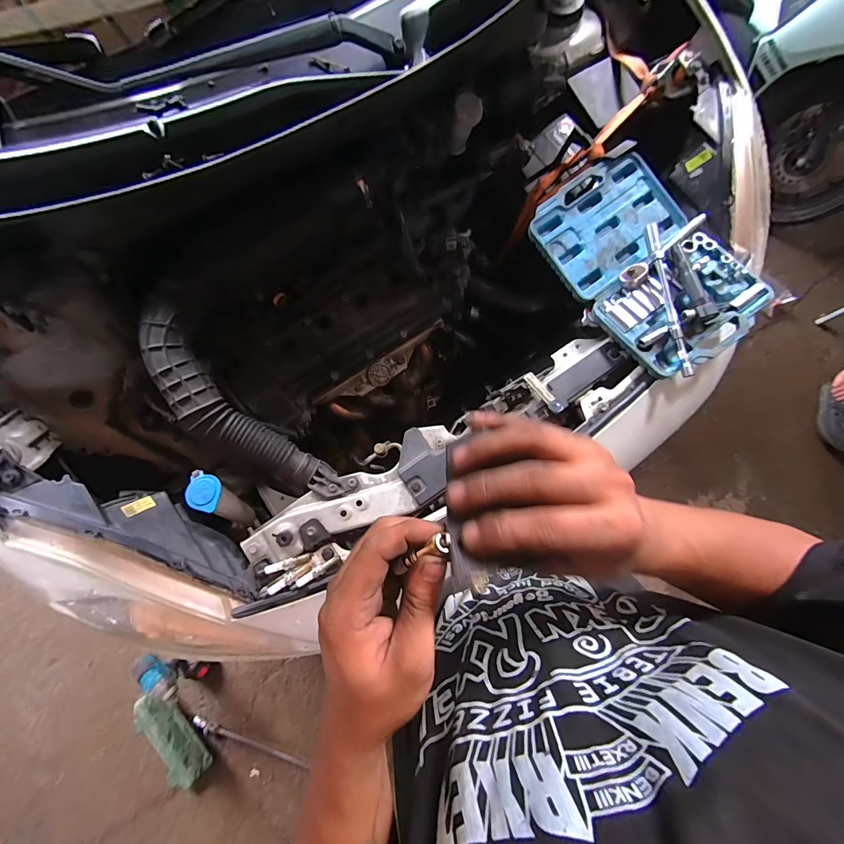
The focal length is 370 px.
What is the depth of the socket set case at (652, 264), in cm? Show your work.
Edges: (568, 180), (724, 350)
Physical span ≈ 40.8 cm
Span in the image = sqrt((724 - 568)^2 + (350 - 180)^2) = 231 px
Depth = focal length * physical span / span in the image = 370 * 40.8 / 231 = 65.4 cm
